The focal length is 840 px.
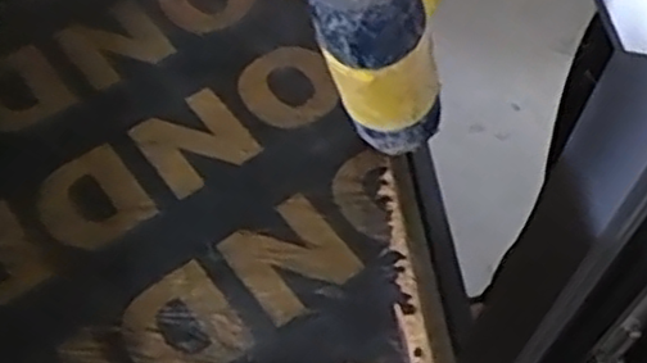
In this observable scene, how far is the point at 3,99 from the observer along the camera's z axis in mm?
279

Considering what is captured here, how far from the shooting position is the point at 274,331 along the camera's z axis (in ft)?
0.79

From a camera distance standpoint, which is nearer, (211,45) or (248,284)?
(248,284)

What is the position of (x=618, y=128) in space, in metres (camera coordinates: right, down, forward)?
(0.102, -0.018, 0.287)

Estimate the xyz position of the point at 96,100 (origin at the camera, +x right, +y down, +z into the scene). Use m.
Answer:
(-0.077, -0.027, 0.283)

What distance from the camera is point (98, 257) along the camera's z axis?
252 mm

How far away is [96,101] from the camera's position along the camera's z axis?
0.28 m

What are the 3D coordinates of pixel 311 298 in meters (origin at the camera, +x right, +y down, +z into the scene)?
(-0.004, 0.034, 0.246)

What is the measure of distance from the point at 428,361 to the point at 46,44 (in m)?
0.17

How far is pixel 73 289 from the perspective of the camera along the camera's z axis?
24.5 cm

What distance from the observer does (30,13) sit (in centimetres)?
30.2

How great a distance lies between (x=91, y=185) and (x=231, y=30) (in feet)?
0.25

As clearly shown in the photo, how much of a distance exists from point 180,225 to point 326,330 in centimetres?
5.6

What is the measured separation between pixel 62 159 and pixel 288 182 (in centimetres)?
7.3

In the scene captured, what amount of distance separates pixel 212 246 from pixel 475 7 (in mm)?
1360

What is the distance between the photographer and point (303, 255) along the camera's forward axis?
0.25 m

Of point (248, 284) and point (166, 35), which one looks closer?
point (248, 284)

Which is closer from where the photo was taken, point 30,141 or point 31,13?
point 30,141

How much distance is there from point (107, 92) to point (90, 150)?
2.5 cm

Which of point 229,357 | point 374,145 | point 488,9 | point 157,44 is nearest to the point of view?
point 229,357

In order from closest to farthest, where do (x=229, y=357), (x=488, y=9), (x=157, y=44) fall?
(x=229, y=357), (x=157, y=44), (x=488, y=9)

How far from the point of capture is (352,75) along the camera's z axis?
224mm

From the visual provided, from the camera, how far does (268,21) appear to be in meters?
0.30
